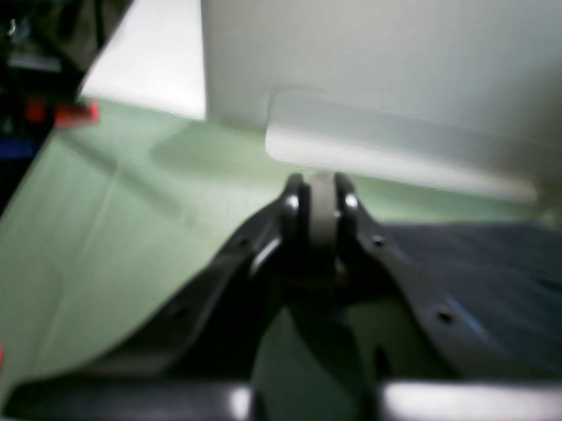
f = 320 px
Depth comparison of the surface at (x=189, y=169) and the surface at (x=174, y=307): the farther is the surface at (x=189, y=169).
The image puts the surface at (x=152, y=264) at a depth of 40.5 centimeters.
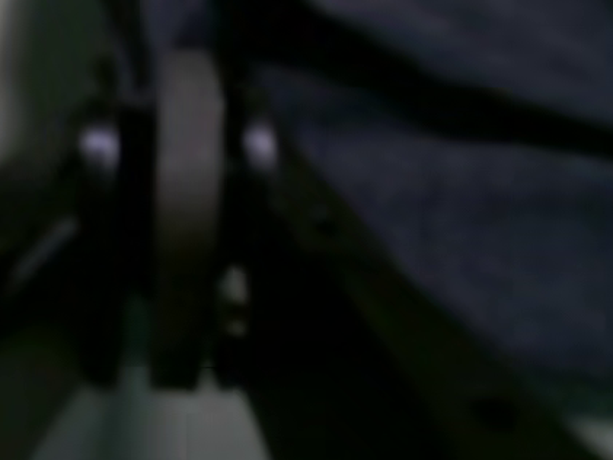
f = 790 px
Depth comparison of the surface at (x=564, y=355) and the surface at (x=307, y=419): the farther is the surface at (x=564, y=355).
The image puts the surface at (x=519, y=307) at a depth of 15.4 centimeters.
